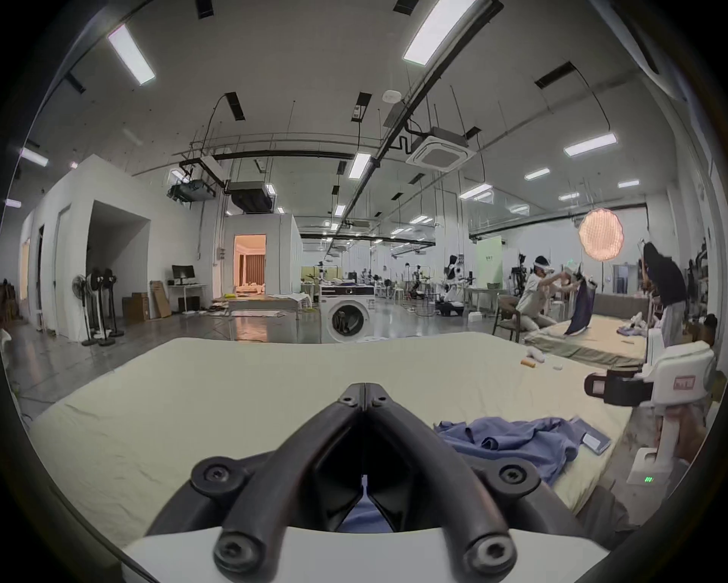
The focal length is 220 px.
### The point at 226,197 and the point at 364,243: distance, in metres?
5.519 m or so.

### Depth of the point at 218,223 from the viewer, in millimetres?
The camera is 5607 mm from the point at 218,223.

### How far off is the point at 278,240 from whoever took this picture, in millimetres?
Estimated at 6696 mm.

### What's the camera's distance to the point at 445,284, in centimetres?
It's roughly 541.0 cm from the lens.

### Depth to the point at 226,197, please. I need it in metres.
Maybe 5.788 m.

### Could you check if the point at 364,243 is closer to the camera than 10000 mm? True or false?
true

